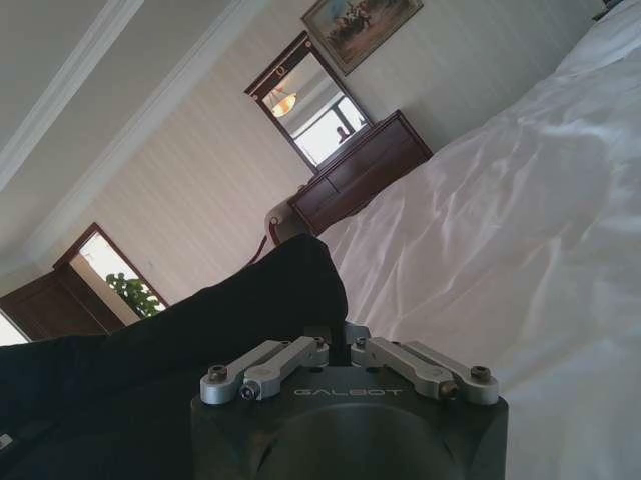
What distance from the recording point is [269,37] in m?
3.366

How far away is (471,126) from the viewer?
10.594 ft

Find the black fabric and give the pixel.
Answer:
(229,310)

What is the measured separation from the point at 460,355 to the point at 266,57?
11.665 feet

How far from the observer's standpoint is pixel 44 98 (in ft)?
9.076

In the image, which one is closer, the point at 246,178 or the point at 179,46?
the point at 179,46

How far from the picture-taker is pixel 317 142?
3528 mm

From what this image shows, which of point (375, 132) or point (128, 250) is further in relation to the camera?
point (128, 250)

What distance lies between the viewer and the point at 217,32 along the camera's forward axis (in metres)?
3.378

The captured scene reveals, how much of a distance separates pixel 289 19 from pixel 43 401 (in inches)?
142.48

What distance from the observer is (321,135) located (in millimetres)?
3507

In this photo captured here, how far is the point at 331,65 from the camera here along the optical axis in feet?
10.888

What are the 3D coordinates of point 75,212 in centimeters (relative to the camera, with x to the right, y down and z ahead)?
(-262.8, -34.7, 426.8)

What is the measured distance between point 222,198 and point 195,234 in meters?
0.514

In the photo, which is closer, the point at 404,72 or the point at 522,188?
the point at 522,188

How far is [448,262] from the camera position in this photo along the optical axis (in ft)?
1.915

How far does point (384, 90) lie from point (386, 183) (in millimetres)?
870

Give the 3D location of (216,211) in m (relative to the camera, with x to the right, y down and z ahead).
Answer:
(-1.001, -0.330, 3.977)
